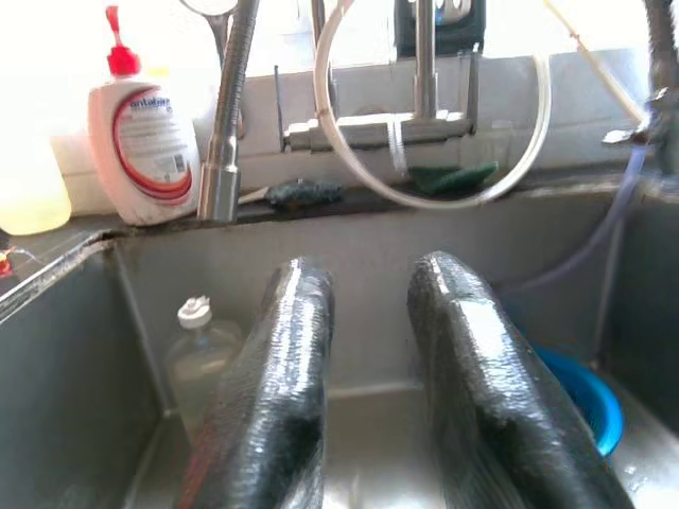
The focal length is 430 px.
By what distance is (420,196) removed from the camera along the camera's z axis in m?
0.41

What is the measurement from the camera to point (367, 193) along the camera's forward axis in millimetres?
426

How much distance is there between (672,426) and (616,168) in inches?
10.29

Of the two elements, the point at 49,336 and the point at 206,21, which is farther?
the point at 206,21

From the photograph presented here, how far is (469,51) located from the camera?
1.392ft

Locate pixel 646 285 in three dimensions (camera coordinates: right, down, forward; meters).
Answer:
(0.294, 0.031, 0.404)

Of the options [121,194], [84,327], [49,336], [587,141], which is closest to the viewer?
[49,336]

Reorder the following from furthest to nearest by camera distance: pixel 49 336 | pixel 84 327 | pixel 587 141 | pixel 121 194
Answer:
pixel 587 141 > pixel 121 194 > pixel 84 327 > pixel 49 336

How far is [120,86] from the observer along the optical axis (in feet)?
1.22

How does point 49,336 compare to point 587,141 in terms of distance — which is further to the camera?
point 587,141

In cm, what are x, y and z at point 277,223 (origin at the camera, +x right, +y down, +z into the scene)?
(-6.5, -3.0, 41.7)

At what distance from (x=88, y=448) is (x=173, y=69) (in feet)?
1.18

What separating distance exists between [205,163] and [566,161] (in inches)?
15.53

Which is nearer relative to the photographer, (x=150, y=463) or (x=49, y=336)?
(x=49, y=336)

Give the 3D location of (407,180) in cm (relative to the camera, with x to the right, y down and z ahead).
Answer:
(6.7, -7.5, 43.3)

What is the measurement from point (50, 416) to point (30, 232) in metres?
0.21

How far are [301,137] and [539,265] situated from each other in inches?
11.21

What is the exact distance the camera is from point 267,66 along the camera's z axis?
0.43 meters

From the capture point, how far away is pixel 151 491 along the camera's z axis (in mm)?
390

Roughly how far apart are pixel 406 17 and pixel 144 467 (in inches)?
20.18

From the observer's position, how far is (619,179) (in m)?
0.43

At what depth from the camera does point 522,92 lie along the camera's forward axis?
434 millimetres

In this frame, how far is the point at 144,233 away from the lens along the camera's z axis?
411 millimetres
